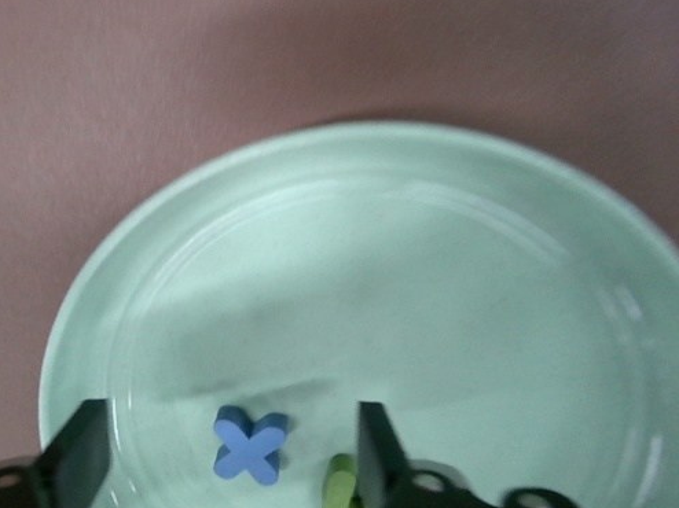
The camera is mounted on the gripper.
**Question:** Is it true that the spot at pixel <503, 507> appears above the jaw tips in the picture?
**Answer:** No.

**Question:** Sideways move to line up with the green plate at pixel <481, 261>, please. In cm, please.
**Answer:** About 7 cm to the right, I think.

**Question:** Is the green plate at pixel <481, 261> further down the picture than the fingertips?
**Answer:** No.

